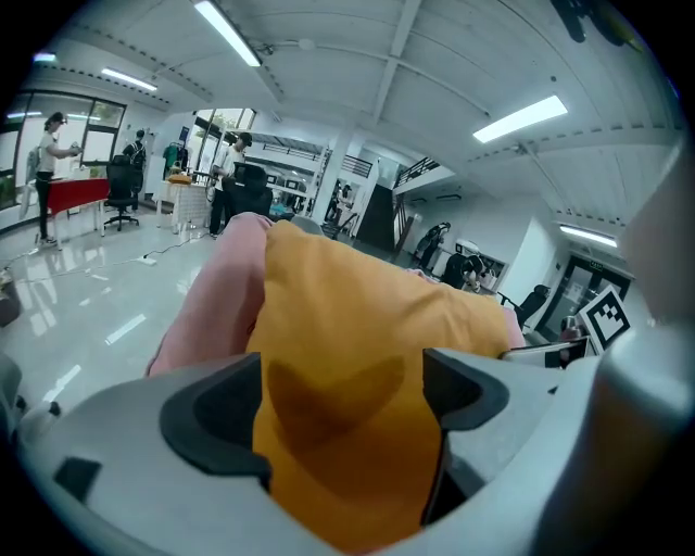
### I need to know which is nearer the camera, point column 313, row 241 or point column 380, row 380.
Point column 380, row 380.

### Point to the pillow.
column 358, row 326

